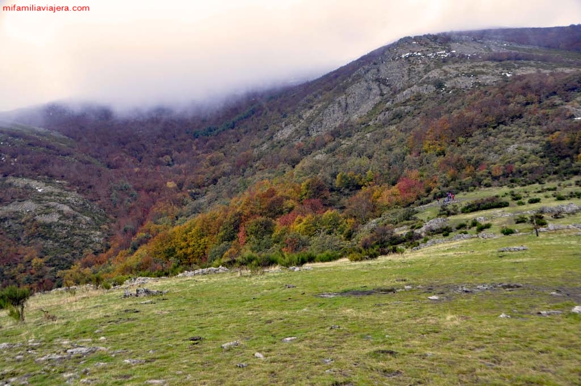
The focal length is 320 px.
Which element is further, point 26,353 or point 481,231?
point 481,231

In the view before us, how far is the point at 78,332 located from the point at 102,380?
5.71 meters

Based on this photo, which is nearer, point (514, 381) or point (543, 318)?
point (514, 381)

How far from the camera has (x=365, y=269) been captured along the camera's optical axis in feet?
69.0

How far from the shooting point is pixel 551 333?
707 centimetres

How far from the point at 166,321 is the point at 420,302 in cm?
932

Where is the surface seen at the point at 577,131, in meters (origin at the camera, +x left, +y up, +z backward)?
(-53.65, 11.49, -59.22)

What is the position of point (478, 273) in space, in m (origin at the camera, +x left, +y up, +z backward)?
(-8.41, -3.63, -14.23)

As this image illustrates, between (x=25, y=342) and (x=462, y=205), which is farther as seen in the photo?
(x=462, y=205)

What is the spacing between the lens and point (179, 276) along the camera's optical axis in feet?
99.0

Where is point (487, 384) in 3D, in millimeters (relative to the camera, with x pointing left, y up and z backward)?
(-3214, -3113, -5172)

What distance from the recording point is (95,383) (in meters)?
6.44

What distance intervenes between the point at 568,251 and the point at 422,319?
12794 millimetres

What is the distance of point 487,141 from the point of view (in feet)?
255

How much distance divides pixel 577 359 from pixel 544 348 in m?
0.55

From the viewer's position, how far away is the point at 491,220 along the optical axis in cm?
3152

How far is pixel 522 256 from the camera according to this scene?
16.7 metres

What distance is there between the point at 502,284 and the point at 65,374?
13.9 m

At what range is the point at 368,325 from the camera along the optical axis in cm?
905

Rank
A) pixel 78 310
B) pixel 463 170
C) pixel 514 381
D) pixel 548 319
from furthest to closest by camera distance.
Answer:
pixel 463 170
pixel 78 310
pixel 548 319
pixel 514 381

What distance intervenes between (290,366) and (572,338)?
5987mm

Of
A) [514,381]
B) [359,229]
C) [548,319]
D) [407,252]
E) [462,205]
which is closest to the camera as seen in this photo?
[514,381]

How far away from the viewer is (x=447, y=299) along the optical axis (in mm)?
11117
